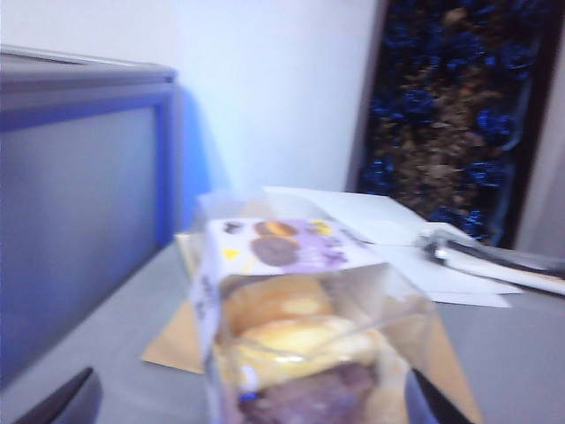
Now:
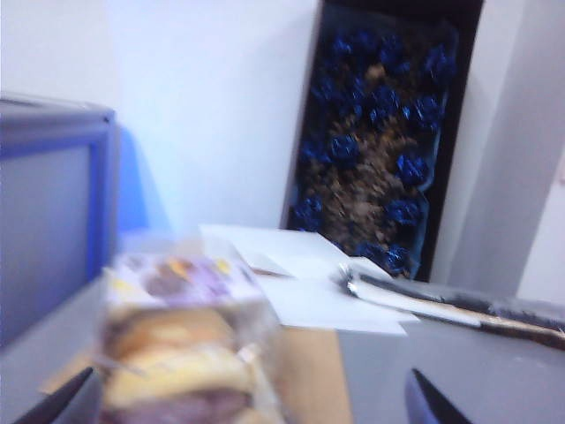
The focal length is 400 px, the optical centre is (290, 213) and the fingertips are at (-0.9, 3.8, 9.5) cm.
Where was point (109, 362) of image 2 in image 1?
[229, 338]
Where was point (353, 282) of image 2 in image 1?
[440, 248]
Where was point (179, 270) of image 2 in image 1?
[284, 234]
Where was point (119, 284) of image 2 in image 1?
[225, 251]
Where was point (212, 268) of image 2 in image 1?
[317, 231]
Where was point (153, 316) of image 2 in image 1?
[268, 286]
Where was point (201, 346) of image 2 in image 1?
[327, 319]
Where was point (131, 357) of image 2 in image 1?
[254, 332]
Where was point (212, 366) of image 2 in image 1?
[345, 340]
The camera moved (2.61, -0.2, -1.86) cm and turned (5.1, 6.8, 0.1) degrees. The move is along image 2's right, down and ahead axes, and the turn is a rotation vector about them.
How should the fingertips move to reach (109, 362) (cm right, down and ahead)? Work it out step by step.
Same point in image 1: (229, 338)
Lens distortion: small
Corrected for the turn = (229, 338) rotated by (-5.1, -6.8, -0.1) degrees = (177, 382)
Disparity in x = 177 - 109 = 68 px
Pixels from centre = 177 - 290 = -113 px
Depth = (focal length * move right - pixels from centre * move ahead) / disparity = (400 * 2.61 - (-113) * (-1.86)) / 68 = (1044 - 210.18) / 68 = 833.82 / 68 = 12.3 cm
Right of the camera = (x - centre x) * depth / focal length = (109 - 290) * 12.3 / 400 = -5.6 cm
Down from the camera = (y - centre y) * depth / focal length = (362 - 213) * 12.3 / 400 = 4.6 cm
Offset = (right, down, depth) - fingertips = (-5.6, 4.6, 12.3) - (-0.9, 3.8, 9.5) = (-4.7, 0.8, 2.8) cm
Between the fingers? no
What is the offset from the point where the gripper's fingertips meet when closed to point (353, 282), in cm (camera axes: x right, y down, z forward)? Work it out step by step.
Same point in image 1: (440, 248)
Lens distortion: small
Corrected for the turn = (440, 248) rotated by (-5.1, -6.8, -0.1) degrees = (389, 282)
Disparity in x = 389 - 353 = 36 px
Pixels from centre = 389 - 290 = 99 px
Depth = (focal length * move right - pixels from centre * move ahead) / disparity = (400 * 2.61 - 99 * (-1.86)) / 36 = (1044 - (-184.14)) / 36 = 1228.14 / 36 = 34.1 cm
Right of the camera = (x - centre x) * depth / focal length = (353 - 290) * 34.1 / 400 = 5.4 cm
Down from the camera = (y - centre y) * depth / focal length = (282 - 213) * 34.1 / 400 = 5.9 cm
Offset = (right, down, depth) - fingertips = (5.4, 5.9, 34.1) - (-0.9, 3.8, 9.5) = (6.3, 2.1, 24.6) cm
Between the fingers? no
